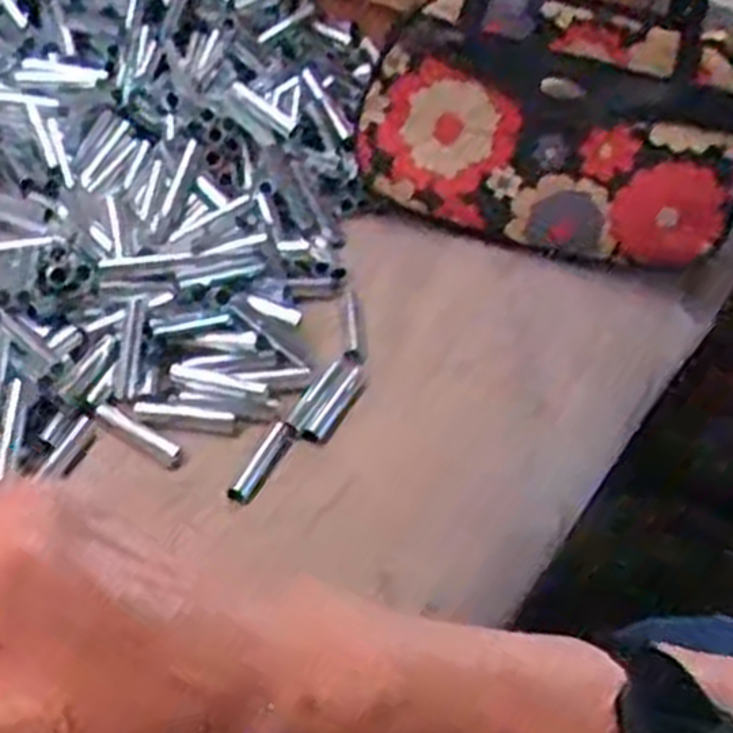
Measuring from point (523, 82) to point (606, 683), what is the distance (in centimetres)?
33.2

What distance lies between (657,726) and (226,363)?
262mm

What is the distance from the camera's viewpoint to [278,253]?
0.541 meters

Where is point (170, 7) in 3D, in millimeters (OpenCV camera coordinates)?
(-113, -202, 631)

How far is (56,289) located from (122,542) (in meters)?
0.237

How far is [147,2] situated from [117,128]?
10.0cm

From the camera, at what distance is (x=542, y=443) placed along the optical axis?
1.642ft

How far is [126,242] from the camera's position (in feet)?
1.667

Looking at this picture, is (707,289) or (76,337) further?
(707,289)

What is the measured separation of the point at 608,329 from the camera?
54.8 cm

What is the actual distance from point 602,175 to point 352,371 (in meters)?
0.158

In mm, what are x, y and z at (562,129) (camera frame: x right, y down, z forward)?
(91, -111, 551)

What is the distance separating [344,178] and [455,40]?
0.280 feet

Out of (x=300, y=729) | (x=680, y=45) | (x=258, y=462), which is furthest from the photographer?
(x=680, y=45)

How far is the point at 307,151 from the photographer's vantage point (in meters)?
0.586

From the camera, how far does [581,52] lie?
1.781ft

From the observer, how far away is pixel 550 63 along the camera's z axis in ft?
1.789

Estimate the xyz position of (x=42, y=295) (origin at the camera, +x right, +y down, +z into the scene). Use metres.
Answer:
(-0.148, -0.033, 0.484)

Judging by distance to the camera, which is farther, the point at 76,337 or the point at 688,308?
the point at 688,308

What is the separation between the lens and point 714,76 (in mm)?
530

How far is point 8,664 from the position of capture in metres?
0.246

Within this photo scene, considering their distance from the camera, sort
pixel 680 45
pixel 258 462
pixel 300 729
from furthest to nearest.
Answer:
1. pixel 680 45
2. pixel 258 462
3. pixel 300 729
